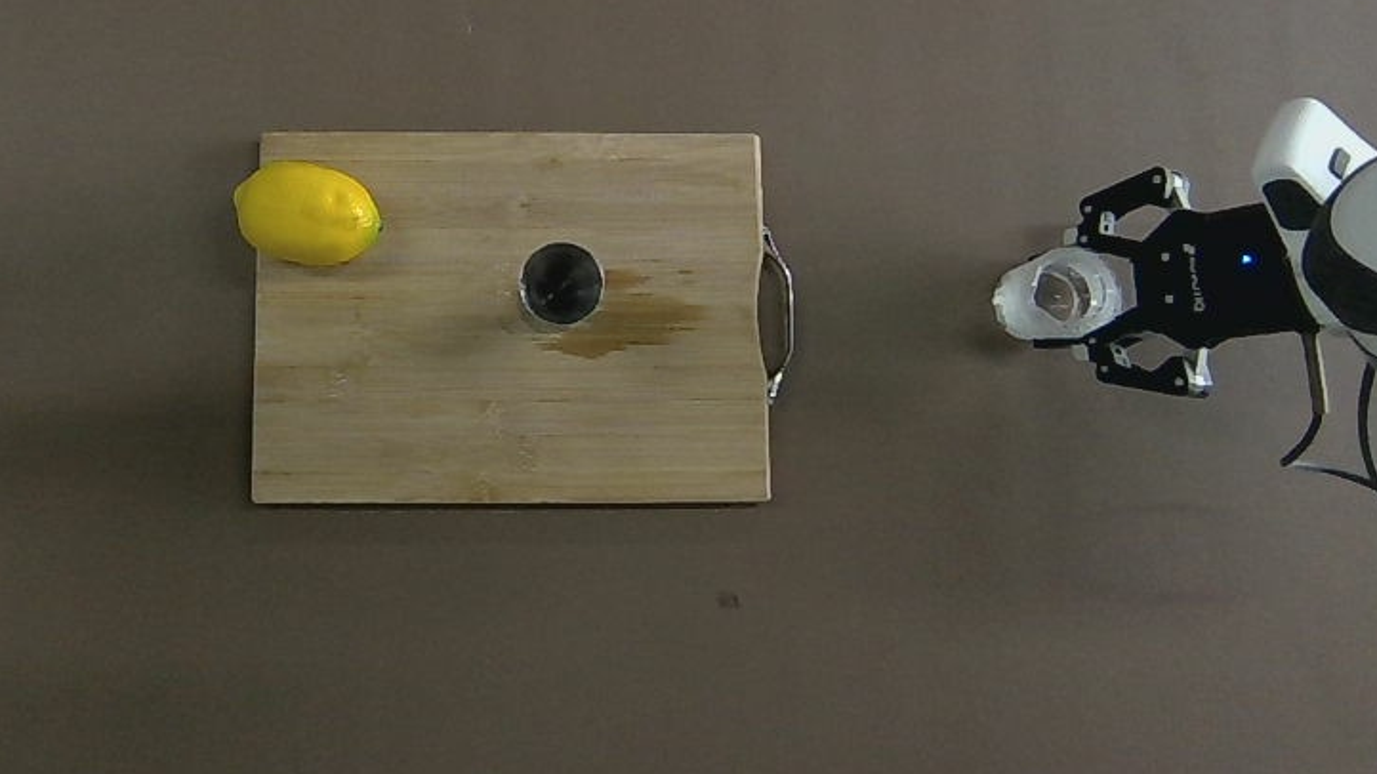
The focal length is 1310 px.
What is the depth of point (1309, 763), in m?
0.844
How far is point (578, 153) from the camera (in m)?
0.871
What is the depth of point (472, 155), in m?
0.872
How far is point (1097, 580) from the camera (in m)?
0.852
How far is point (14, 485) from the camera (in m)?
0.852
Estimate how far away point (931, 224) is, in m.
0.888
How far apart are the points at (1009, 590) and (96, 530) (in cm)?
59.8
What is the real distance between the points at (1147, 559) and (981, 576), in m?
0.109
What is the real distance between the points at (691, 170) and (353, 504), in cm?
31.2
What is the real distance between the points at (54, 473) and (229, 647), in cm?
16.1
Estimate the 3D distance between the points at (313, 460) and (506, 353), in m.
0.143
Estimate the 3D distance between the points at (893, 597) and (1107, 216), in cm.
28.2
